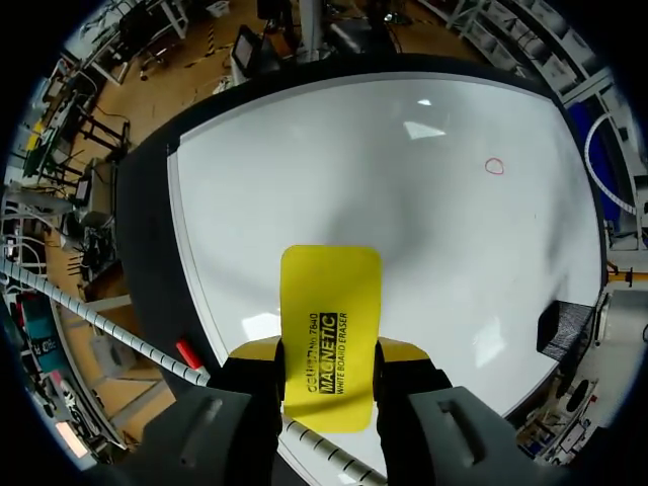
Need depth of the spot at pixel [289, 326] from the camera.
Roughly 0.088 metres
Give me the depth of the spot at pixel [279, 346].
Roughly 0.087 metres
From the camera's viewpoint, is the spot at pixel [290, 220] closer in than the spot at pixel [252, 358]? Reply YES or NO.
NO
